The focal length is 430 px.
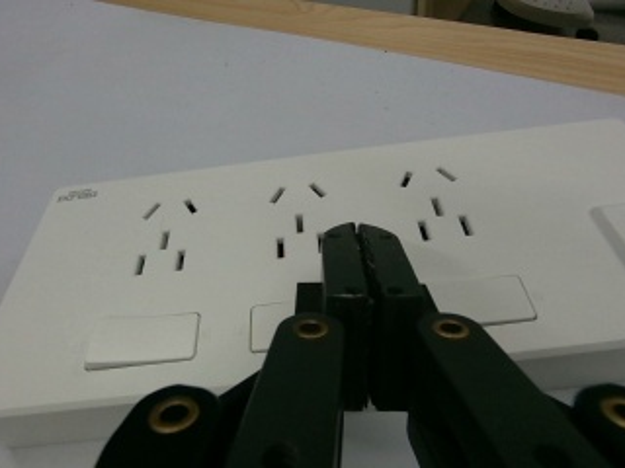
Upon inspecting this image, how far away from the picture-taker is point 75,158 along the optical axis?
0.215m

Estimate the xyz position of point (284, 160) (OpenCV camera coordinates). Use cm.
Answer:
(-1.0, -2.7, 15.6)

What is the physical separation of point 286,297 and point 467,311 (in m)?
0.048

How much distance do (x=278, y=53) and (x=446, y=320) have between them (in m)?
0.235

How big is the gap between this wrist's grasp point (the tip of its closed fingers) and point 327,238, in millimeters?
16

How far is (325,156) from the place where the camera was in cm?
15.5

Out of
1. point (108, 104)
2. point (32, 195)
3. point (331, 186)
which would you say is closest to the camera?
point (331, 186)

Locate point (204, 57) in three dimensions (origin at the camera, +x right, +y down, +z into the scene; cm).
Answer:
(-7.0, -11.4, 27.3)

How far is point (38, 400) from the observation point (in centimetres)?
10.7

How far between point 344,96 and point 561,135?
111 mm

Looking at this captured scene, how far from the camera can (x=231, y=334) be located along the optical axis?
11.2 centimetres

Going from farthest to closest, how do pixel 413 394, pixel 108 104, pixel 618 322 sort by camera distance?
pixel 108 104 > pixel 618 322 > pixel 413 394

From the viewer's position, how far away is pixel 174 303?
0.121m

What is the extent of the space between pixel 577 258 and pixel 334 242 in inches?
2.80

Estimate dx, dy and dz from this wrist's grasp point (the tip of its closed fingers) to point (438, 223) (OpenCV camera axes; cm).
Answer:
(2.8, -1.0, 1.7)

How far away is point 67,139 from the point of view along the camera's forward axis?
22.7 centimetres

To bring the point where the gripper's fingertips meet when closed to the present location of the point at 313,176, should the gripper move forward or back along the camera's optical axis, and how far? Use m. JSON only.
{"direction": "forward", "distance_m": 0.037}

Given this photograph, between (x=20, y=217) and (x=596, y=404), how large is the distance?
0.713ft

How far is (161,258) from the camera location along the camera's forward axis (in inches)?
5.21

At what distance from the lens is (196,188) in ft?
0.498

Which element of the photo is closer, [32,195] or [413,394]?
[413,394]

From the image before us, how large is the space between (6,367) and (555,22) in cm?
168.8

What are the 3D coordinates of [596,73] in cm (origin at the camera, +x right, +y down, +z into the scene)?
(17.0, -9.7, 24.9)

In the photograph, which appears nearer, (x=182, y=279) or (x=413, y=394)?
(x=413, y=394)

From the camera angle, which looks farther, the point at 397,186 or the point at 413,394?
the point at 397,186

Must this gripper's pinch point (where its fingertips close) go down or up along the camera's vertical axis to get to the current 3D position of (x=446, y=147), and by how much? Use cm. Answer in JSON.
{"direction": "up", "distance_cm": 3.8}

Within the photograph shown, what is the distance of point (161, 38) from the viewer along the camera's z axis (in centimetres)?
29.9
